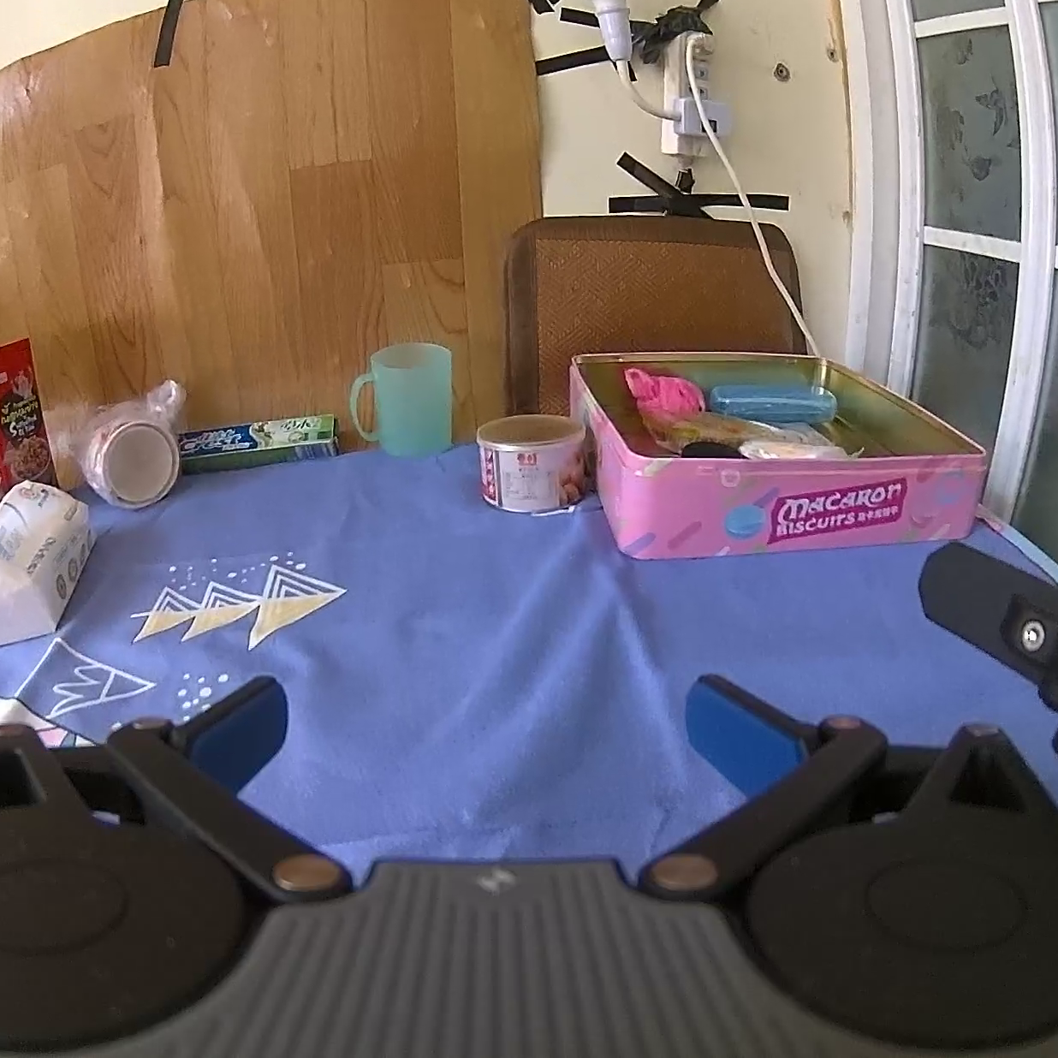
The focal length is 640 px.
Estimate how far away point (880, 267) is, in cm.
63.7
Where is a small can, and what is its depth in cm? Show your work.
Location: (529, 457)
Opposite edges: (481, 465), (584, 462)
Size in the image = sqrt((584 - 481)^2 + (465 - 462)^2) = 103 px
Physical size ≈ 7.7 cm
Distance = focal length * physical size / size in the image = 640 * 7.7 / 103 = 47.8 cm
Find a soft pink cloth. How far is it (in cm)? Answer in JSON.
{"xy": [667, 395], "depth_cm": 58.3}
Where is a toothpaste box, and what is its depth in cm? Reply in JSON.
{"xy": [300, 437], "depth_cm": 61.2}
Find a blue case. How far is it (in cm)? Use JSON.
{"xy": [752, 402], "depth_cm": 60.0}
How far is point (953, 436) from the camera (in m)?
0.416
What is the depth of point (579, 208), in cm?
61.9
